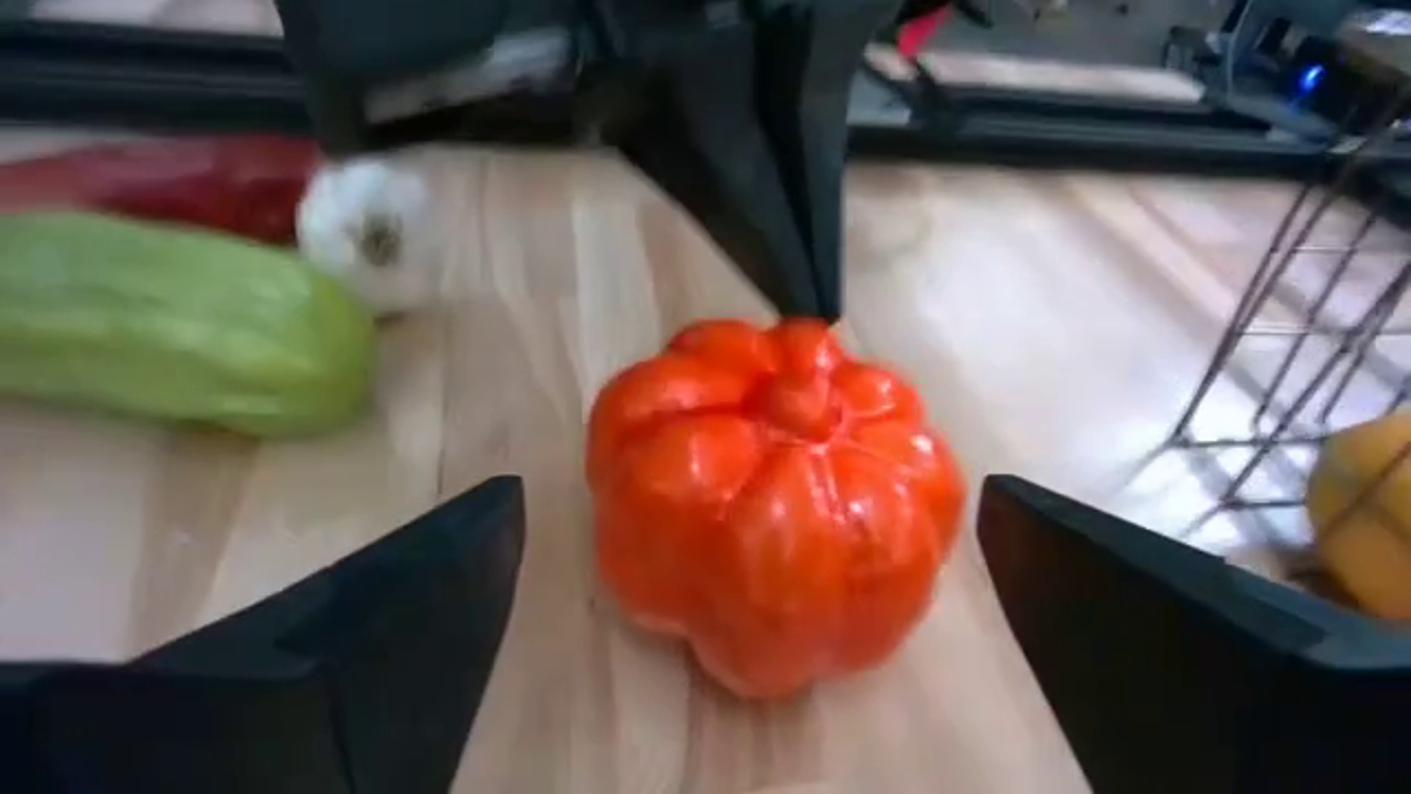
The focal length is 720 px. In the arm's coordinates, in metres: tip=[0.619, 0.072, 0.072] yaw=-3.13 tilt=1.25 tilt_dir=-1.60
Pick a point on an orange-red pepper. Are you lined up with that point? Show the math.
Orange-red pepper: pixel (770, 497)
Where the gripper would land, going straight down: (745, 618)
Error right in the image ≈ 0.002 m
Error up in the image ≈ 0.015 m
Image right, in the arm's axes = (cos(yaw), sin(yaw)) = (cos(-3.13), sin(-3.13)) = (-1.000, -0.012)
Image up, in the arm's axes = (-sin(yaw), cos(yaw)) = (0.012, -1.000)
Move = error right * image right + error up * image up = 0.002 * (-1.000, -0.012) + 0.015 * (0.012, -1.000) = (-0.002, -0.015) m
New position = tip + move = (0.619, 0.072) + (-0.002, -0.015) = (0.617, 0.057) m
Length of the move = sqrt((-0.002)^2 + (-0.015)^2) = 0.015 m
Lined up (within 0.02 m)? 0.015 < 0.02, so yes
